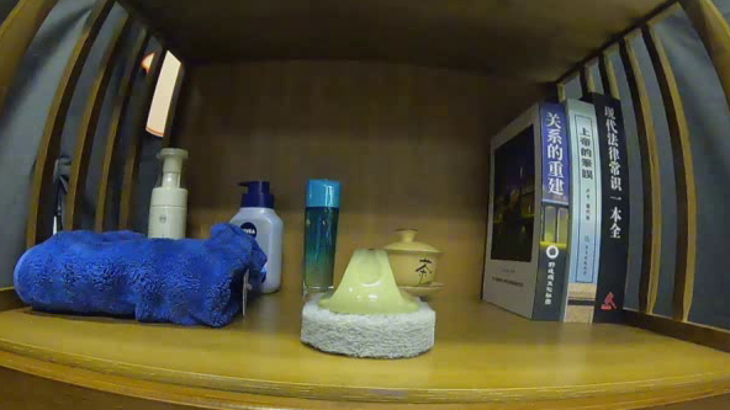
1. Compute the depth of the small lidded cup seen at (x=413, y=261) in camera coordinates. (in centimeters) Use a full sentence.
The camera is separated from the small lidded cup seen at (x=413, y=261) by 42.3cm.
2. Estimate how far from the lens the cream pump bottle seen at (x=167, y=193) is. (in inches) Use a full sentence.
Seen from the camera, the cream pump bottle seen at (x=167, y=193) lies at a depth of 17.6in.
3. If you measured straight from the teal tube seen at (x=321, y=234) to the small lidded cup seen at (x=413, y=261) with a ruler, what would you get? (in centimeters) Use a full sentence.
The teal tube seen at (x=321, y=234) and the small lidded cup seen at (x=413, y=261) are 11.2cm apart.
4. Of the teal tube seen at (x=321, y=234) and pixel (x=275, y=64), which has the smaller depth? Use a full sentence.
When the teal tube seen at (x=321, y=234) and pixel (x=275, y=64) are compared by distance to the camera, the closer is the teal tube seen at (x=321, y=234).
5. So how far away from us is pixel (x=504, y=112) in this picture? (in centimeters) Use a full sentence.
The range from the camera to pixel (x=504, y=112) is 53.0cm.
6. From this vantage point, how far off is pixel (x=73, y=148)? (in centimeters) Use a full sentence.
The camera sees pixel (x=73, y=148) at a depth of 31.9cm.
